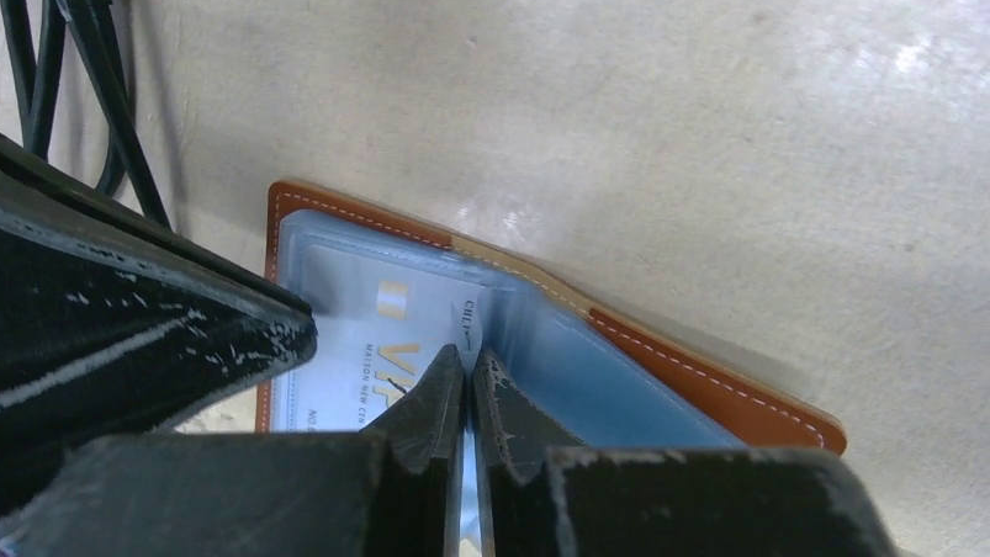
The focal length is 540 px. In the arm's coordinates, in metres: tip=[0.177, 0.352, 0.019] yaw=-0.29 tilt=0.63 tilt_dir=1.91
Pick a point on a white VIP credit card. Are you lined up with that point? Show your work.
White VIP credit card: pixel (396, 311)
Where the gripper would land if lowered vertically: (483, 348)
Offset right in the image ≈ -0.020 m
Offset up in the image ≈ 0.013 m
Image right, in the arm's axes = (cos(yaw), sin(yaw)) = (cos(-0.29), sin(-0.29)) = (0.958, -0.286)
Image up, in the arm's axes = (-sin(yaw), cos(yaw)) = (0.286, 0.958)
Move = offset right * image right + offset up * image up = -0.020 * (0.958, -0.286) + 0.013 * (0.286, 0.958) = (-0.015, 0.018) m
Goal = tip + move = (0.177, 0.352) + (-0.015, 0.018) = (0.162, 0.370) m
Length of the move = sqrt((-0.015)^2 + 0.018^2) = 0.023 m
Lined up (within 0.02 m)? 0.023 >= 0.02, so no
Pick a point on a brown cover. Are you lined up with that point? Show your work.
Brown cover: pixel (769, 420)
Where the gripper would land if lowered vertically: (483, 348)
Offset right in the image ≈ 0.076 m
Offset up in the image ≈ -0.004 m
Image right, in the arm's axes = (cos(yaw), sin(yaw)) = (cos(-0.29), sin(-0.29)) = (0.958, -0.286)
Image up, in the arm's axes = (-sin(yaw), cos(yaw)) = (0.286, 0.958)
Move = offset right * image right + offset up * image up = 0.076 * (0.958, -0.286) + (-0.004) * (0.286, 0.958) = (0.072, -0.026) m
Goal = tip + move = (0.177, 0.352) + (0.072, -0.026) = (0.249, 0.326) m
Length of the move = sqrt(0.072^2 + (-0.026)^2) = 0.077 m
Lined up (within 0.02 m)? 0.077 >= 0.02, so no
